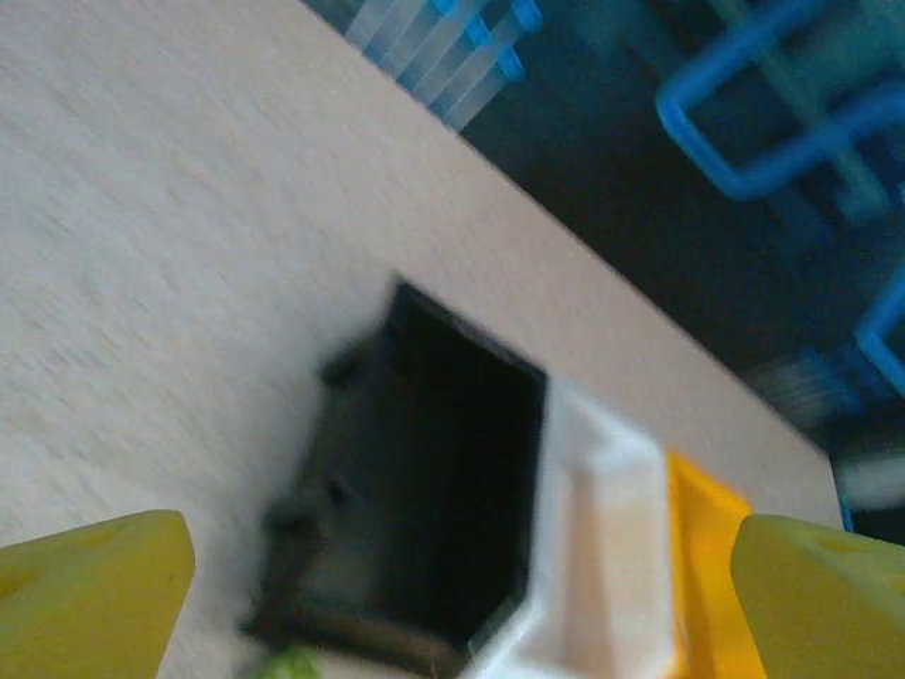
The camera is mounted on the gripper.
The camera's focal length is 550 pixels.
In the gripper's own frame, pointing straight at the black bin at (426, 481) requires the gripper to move down.
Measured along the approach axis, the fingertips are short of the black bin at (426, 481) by 0.204 m.
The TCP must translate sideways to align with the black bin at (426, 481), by 0.022 m left.
